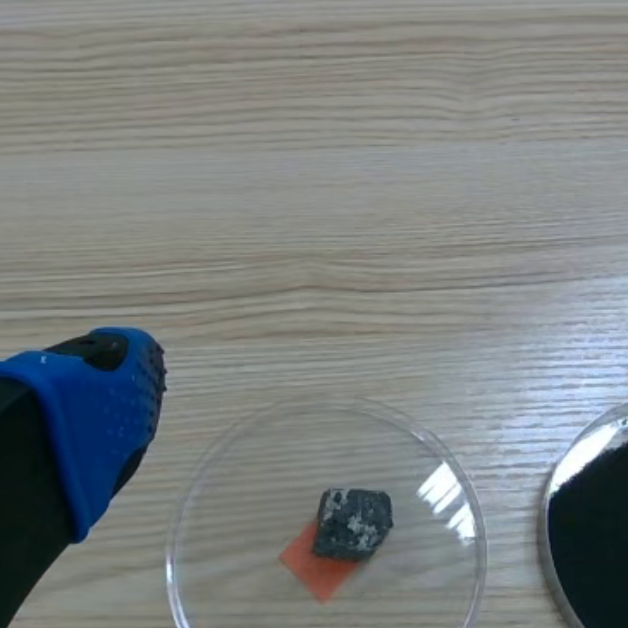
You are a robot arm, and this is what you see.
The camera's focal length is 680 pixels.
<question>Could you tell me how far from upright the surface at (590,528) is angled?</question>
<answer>Around 86°.</answer>
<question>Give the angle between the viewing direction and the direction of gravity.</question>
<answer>Around 31°.</answer>
